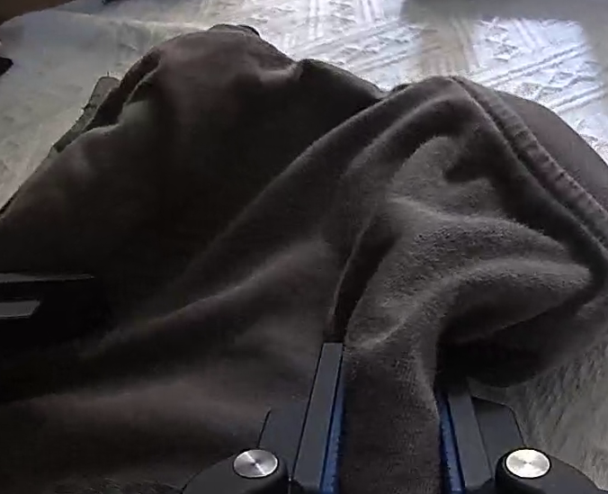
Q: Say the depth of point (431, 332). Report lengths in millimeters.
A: Roughly 98 millimeters
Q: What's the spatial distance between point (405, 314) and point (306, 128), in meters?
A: Roughly 0.078 meters
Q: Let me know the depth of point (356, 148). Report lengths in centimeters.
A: Roughly 14.2 centimeters
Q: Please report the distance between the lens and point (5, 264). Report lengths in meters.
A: Roughly 0.157 meters
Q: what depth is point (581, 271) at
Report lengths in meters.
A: Roughly 0.105 meters
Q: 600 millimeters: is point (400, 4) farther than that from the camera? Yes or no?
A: No
